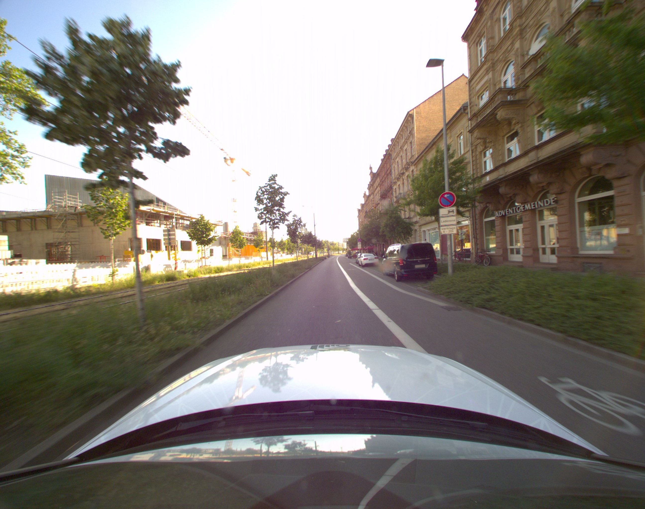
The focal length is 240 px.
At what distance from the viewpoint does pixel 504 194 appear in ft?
49.7

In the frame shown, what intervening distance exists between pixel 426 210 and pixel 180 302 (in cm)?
1256

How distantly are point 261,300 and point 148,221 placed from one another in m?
53.2

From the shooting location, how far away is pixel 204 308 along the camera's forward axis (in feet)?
17.9

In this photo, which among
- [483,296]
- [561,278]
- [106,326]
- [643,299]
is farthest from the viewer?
[483,296]

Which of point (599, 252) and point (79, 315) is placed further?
point (599, 252)

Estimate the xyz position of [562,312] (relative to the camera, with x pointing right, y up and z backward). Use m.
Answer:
(4.18, -1.04, -4.29)

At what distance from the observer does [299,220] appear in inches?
938

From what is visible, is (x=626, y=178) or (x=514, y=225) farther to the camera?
(x=514, y=225)

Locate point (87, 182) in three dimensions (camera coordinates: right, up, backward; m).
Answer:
(-4.07, 1.19, -4.10)

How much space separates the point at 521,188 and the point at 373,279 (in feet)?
31.4

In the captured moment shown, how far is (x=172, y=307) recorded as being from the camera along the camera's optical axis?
522cm

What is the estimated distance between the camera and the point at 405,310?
20.1ft

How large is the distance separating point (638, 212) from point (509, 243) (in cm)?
675

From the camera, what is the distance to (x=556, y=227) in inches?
477

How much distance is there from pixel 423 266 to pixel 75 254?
55.8m

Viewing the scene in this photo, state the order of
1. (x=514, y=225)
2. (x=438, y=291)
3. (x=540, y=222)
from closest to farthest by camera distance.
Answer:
(x=438, y=291) < (x=540, y=222) < (x=514, y=225)

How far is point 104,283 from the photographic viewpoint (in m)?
12.8

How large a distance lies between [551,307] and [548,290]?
20.1 inches

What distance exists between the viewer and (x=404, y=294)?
830cm

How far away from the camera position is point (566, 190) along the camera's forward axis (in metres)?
11.1

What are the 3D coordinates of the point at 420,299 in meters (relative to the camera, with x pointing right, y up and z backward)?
(2.92, -1.42, -7.50)

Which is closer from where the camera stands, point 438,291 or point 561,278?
point 561,278
